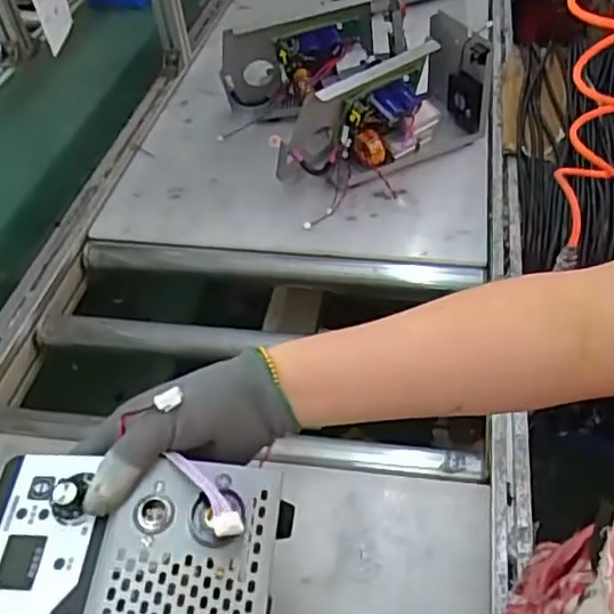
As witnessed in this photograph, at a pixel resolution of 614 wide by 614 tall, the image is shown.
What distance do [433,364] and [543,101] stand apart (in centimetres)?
93.8

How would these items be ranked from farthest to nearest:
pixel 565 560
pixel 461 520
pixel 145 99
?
pixel 145 99 > pixel 461 520 > pixel 565 560

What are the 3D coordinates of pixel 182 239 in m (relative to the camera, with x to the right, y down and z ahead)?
(-0.183, -0.102, 1.031)

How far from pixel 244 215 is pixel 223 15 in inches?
24.75

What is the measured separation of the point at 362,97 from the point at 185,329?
418 millimetres

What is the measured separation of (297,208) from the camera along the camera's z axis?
103.2 centimetres

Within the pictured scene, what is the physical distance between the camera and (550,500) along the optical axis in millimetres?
749

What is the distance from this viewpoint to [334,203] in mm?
1039

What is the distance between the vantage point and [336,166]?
104.6 cm

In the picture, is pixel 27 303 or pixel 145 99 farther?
pixel 145 99

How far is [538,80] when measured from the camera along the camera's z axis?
1.212 metres

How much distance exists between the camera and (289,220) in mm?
1014

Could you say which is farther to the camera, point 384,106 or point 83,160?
point 83,160

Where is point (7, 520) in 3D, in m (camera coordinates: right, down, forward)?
(-0.168, 0.120, 0.410)

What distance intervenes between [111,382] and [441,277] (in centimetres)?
48.1

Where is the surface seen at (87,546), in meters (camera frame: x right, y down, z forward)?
(-0.120, 0.131, 0.397)

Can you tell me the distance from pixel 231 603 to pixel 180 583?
0.095 ft

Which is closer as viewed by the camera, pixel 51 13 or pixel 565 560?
pixel 565 560

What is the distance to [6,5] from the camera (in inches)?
49.22

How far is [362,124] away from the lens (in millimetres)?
1022

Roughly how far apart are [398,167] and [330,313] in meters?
0.268

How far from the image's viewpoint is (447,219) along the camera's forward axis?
100.6cm

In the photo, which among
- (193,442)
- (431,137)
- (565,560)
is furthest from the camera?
(431,137)
